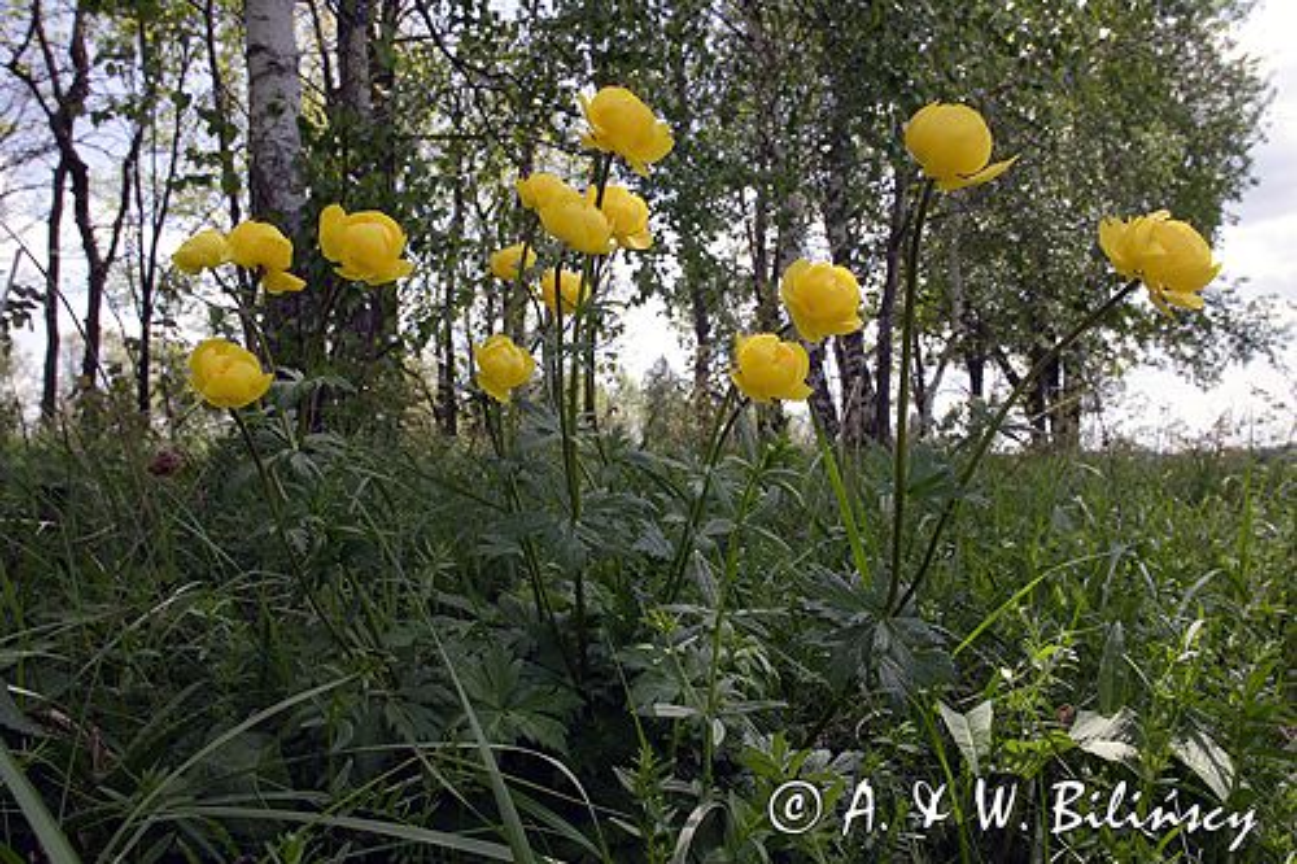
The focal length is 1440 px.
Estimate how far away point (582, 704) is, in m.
0.591
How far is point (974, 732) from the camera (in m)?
0.600
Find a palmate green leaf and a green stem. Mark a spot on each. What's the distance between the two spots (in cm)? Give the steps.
Palmate green leaf: pixel (517, 701), depth ≈ 57.1 cm
Green stem: pixel (904, 403), depth ≈ 53.7 cm
Difference across the image ≈ 18.8 cm
Depth difference = 57.1 - 53.7 = 3.4 cm
Total distance = sqrt(difference across the image^2 + depth difference^2) = sqrt(18.8^2 + 3.4^2) = 19.1 cm
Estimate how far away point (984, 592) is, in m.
0.770
